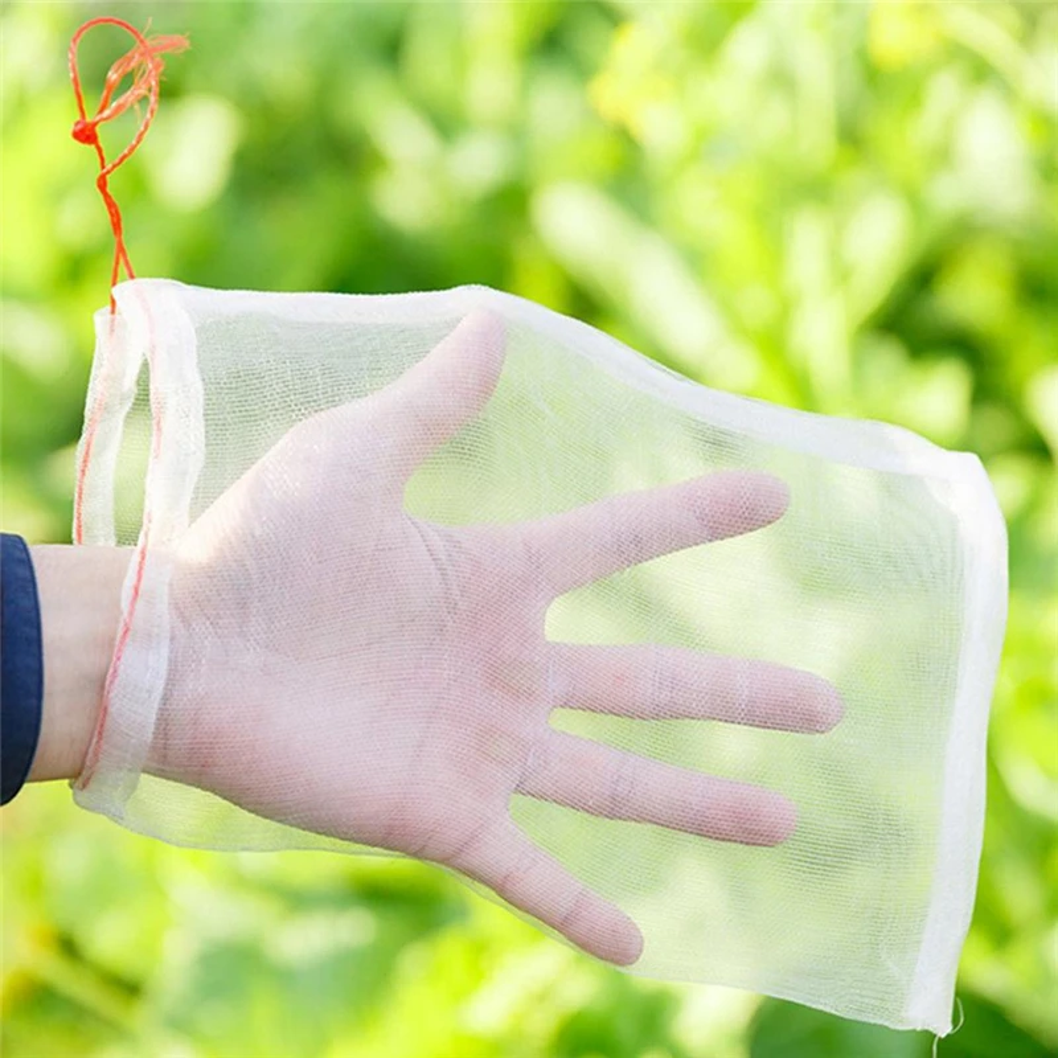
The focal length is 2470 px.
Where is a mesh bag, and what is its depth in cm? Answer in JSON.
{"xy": [545, 631], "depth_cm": 66.5}
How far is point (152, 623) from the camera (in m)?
0.602
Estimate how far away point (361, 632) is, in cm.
63.0
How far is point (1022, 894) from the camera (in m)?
0.868
